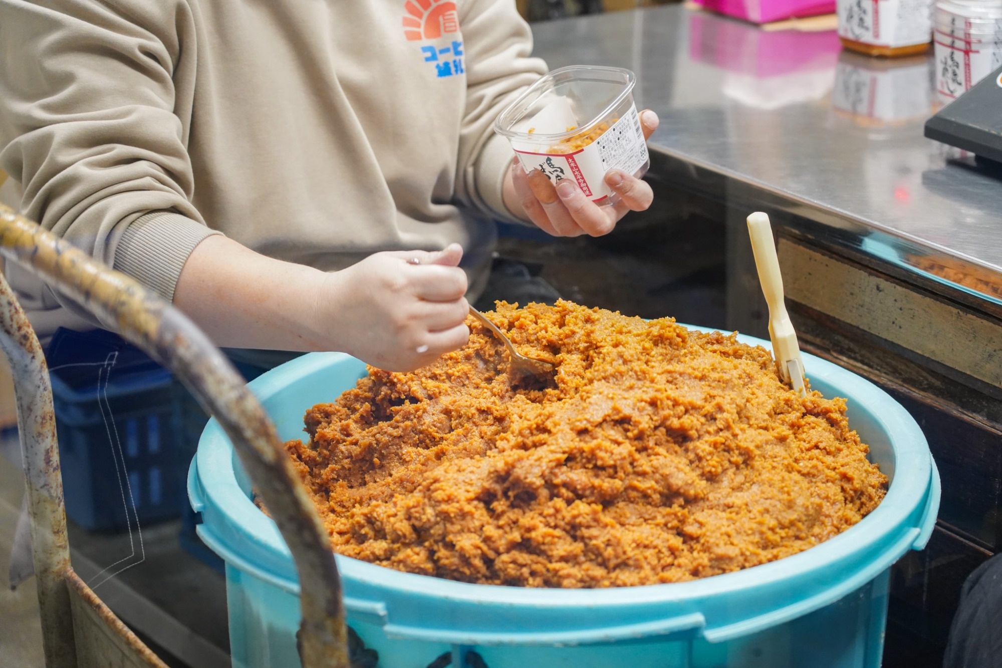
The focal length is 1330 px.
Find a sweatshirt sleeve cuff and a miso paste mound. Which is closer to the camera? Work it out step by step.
Sweatshirt sleeve cuff: at (158, 249), depth ≈ 106.8 cm
Miso paste mound: at (583, 458), depth ≈ 95.8 cm
Compare the depths: 95.8 < 106.8
Closer: miso paste mound
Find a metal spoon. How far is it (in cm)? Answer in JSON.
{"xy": [514, 355], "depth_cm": 109.0}
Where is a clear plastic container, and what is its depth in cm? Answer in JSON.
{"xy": [578, 128], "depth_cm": 118.4}
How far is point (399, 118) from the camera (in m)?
1.314
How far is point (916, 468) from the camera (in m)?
1.002
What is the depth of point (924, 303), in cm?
122.8
